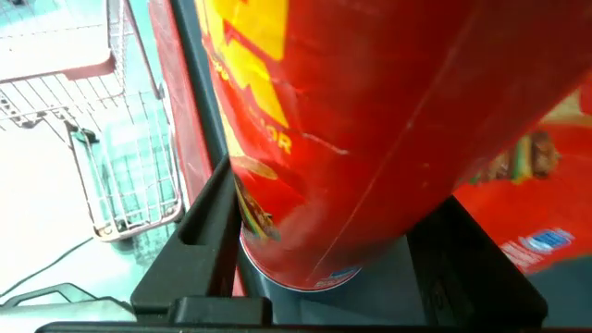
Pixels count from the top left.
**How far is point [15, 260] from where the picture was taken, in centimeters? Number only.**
100.0

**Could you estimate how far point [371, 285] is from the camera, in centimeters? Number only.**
16.3

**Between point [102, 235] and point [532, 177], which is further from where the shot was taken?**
point [102, 235]

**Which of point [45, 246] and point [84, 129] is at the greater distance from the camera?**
point [84, 129]

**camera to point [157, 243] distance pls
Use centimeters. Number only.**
104.9

